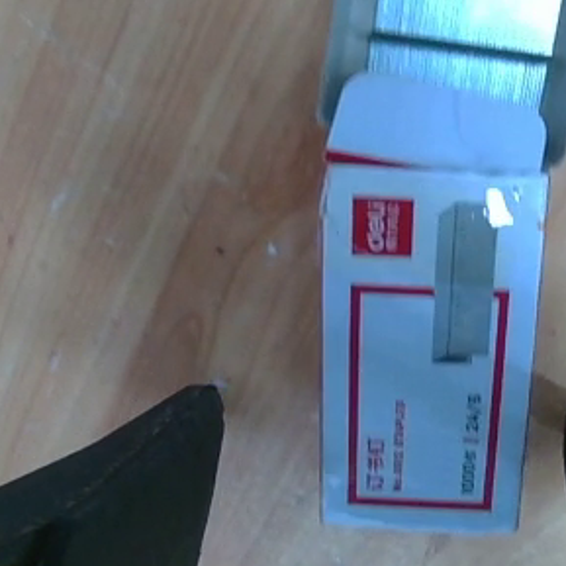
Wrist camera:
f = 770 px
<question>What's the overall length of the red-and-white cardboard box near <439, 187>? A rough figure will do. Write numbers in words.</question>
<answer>Eight centimetres</answer>
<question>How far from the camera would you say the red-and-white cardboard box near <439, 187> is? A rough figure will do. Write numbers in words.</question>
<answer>Twelve centimetres</answer>
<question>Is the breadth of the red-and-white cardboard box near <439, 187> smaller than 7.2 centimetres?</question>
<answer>Yes</answer>
